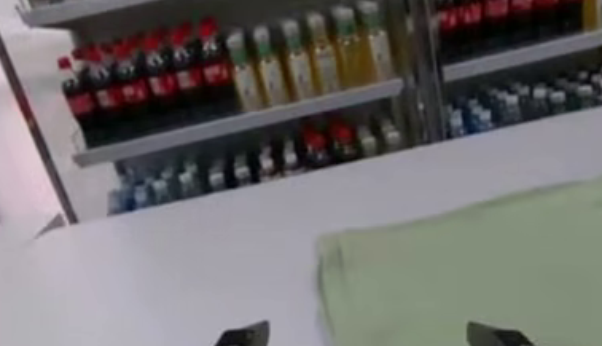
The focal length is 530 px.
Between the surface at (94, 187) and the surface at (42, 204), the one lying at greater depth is the surface at (42, 204).
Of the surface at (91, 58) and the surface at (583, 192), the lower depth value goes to the surface at (583, 192).
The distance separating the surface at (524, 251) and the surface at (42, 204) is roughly 2.17 m.
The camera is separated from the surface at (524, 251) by 0.37 m.
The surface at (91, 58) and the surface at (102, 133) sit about 0.19 m from each other.
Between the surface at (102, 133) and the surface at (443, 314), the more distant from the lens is the surface at (102, 133).
